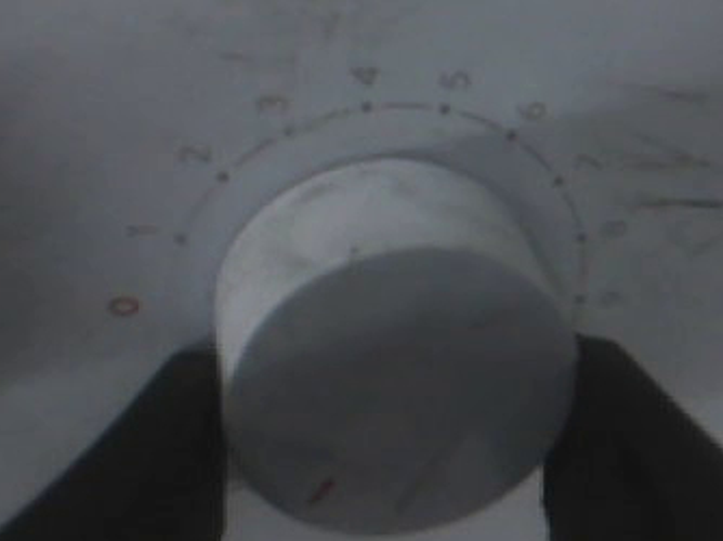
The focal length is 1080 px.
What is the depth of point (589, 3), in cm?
11.0
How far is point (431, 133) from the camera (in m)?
0.113
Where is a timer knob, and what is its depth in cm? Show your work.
Pixel: (392, 308)
Edges: (378, 161), (414, 531)
Size in pixels = √((414 - 378)² + (531 - 161)²) = 372 px
Real size ≈ 3.8 cm
Depth = focal length × real size / size in pixels = 1080 × 3.8 / 372 = 11.0 cm
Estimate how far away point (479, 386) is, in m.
0.106
